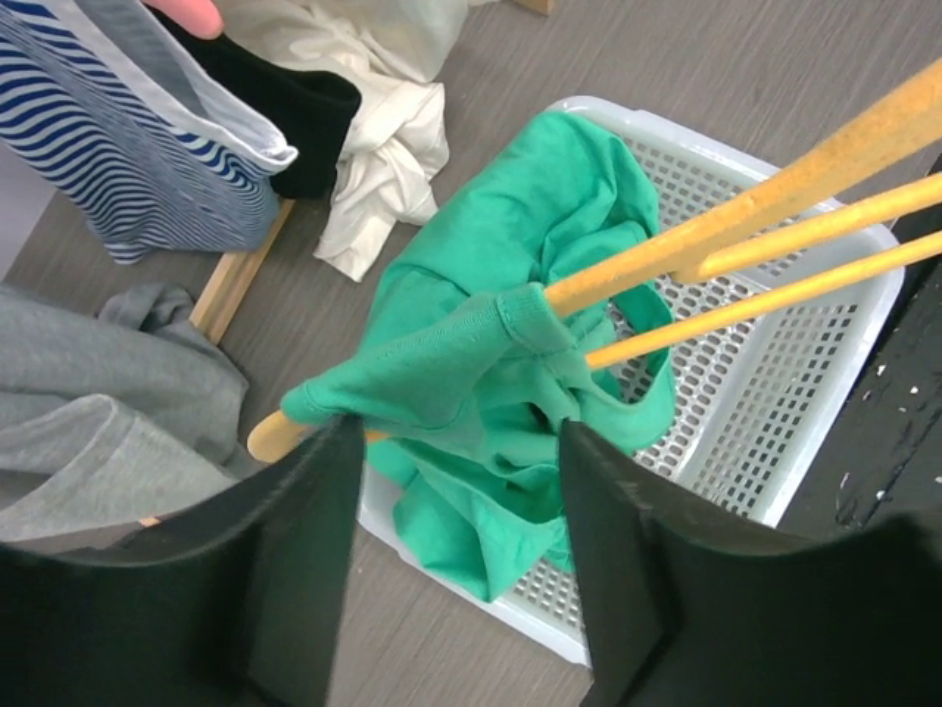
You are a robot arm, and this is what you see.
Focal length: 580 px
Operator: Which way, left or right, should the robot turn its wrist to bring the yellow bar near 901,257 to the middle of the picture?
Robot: right
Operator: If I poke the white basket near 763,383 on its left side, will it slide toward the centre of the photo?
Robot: no
